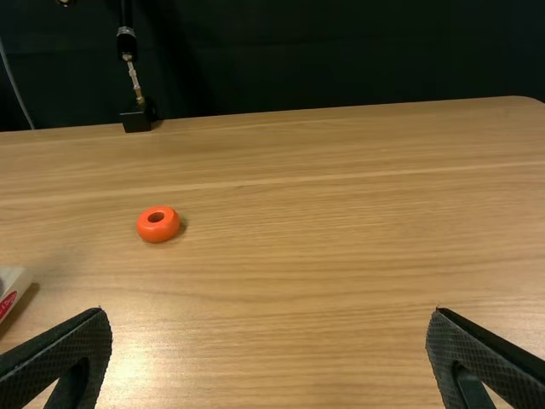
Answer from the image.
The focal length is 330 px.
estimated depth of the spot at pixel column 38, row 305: 29 centimetres
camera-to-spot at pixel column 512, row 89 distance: 66 centimetres
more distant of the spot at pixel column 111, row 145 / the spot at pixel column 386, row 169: The spot at pixel column 111, row 145
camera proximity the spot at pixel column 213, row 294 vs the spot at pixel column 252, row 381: The spot at pixel column 252, row 381
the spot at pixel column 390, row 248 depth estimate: 31 centimetres
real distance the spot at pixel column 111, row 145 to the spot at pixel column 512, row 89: 77 centimetres
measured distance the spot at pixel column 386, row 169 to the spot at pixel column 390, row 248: 14 centimetres
